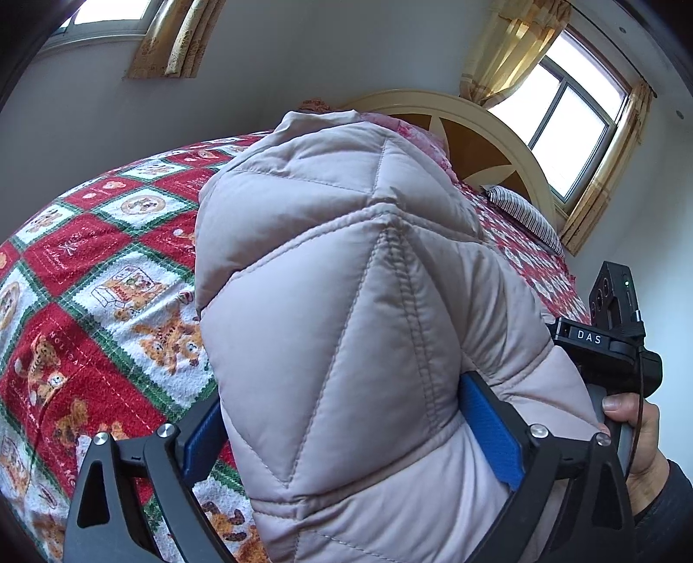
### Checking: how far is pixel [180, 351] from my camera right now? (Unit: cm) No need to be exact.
13 centimeters.

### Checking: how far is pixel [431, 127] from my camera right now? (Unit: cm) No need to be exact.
137 centimeters.

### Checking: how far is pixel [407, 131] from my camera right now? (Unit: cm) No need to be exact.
110 centimeters.

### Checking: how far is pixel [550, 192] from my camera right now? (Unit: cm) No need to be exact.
132 centimeters.

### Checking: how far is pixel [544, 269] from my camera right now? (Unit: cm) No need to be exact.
88 centimeters.

